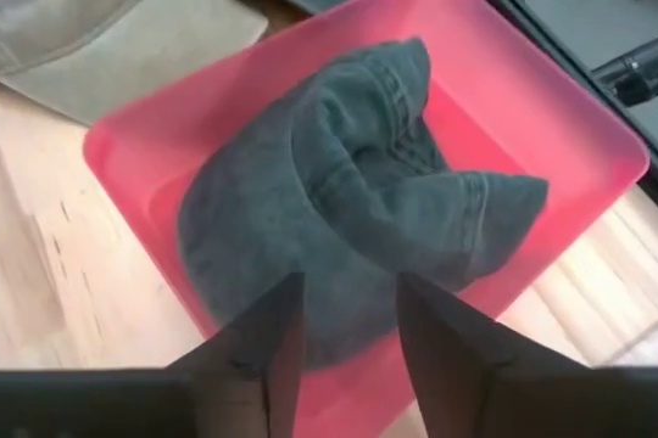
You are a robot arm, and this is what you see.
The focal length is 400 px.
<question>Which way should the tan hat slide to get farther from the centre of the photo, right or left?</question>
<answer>left</answer>
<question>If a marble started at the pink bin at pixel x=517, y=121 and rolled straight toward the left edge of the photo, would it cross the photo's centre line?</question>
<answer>yes</answer>
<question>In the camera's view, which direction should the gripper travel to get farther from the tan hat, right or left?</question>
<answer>right</answer>
